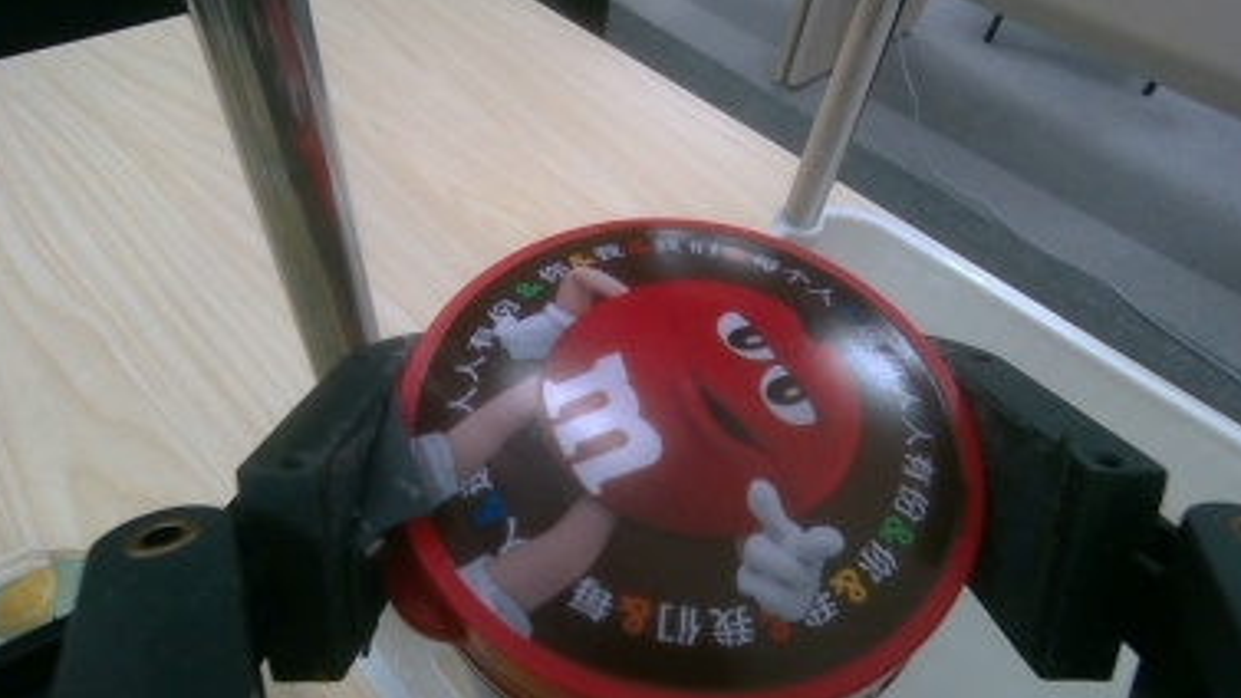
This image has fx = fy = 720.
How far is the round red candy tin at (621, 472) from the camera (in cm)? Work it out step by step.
Physical size ≈ 6.0 cm
Edges: (422, 472), (979, 472)
Size in pixels = 979 − 422 = 557 px
Depth = focal length × physical size / size in pixels = 720 × 6.0 / 557 = 7.8 cm
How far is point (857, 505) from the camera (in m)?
0.074
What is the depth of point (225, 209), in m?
0.329
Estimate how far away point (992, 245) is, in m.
1.370
